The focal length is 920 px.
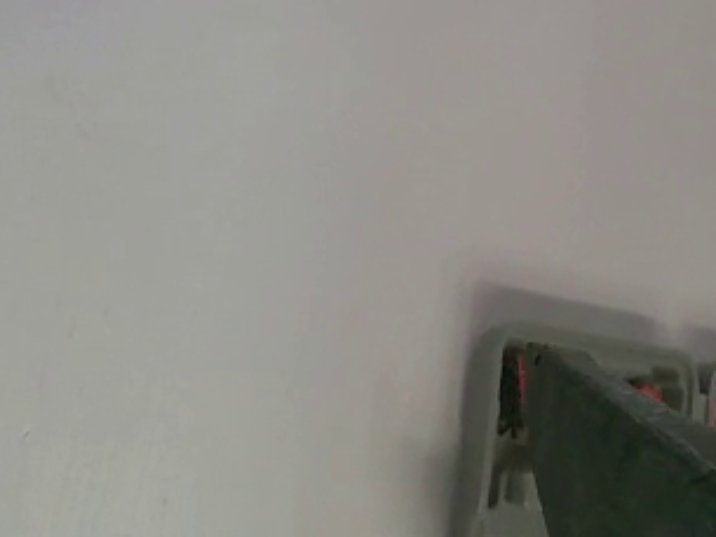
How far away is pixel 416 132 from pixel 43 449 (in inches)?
8.25

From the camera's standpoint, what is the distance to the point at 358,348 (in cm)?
39.1

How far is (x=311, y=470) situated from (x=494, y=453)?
0.087 meters

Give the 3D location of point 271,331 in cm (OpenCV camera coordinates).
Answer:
(-3.6, 2.6, 37.1)

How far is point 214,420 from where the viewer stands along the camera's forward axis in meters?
0.357

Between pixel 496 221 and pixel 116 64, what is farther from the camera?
pixel 496 221

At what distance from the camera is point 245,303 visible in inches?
14.44

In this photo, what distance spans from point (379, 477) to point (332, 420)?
3.3 cm

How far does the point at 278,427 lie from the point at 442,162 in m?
0.141

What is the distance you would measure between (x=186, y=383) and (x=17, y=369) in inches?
2.56

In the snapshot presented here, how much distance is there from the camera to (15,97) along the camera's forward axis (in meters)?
0.326

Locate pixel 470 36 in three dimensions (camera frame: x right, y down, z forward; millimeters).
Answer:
(51, -108, 432)

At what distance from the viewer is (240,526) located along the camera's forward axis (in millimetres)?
359

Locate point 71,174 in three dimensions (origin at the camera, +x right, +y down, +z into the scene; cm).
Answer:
(-10.8, -3.5, 33.5)

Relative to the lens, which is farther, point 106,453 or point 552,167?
point 552,167

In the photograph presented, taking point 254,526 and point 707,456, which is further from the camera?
point 254,526

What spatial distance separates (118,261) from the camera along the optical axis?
0.342 metres

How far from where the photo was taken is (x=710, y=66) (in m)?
0.511

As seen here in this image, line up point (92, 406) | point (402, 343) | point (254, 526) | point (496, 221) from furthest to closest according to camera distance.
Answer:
point (496, 221)
point (402, 343)
point (254, 526)
point (92, 406)

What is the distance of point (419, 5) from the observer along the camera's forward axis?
41.9 centimetres

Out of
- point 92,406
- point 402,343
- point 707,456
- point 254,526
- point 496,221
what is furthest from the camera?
point 496,221

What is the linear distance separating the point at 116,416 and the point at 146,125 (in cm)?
11.3

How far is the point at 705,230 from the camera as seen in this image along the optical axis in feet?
1.638
